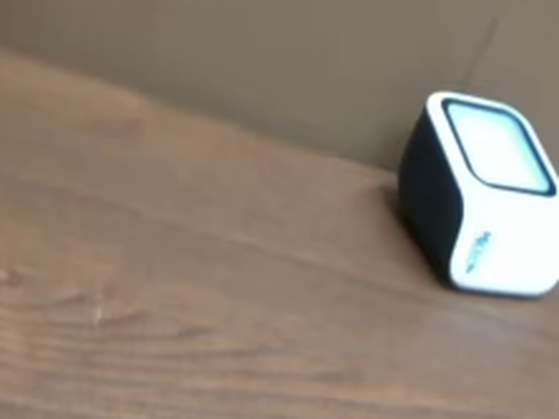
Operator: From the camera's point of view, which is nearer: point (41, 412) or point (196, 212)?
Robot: Point (41, 412).
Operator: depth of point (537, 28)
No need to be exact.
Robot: 0.60 m.
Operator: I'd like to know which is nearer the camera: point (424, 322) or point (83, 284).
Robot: Point (83, 284).
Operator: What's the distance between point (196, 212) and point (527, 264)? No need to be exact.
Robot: 0.21 m.
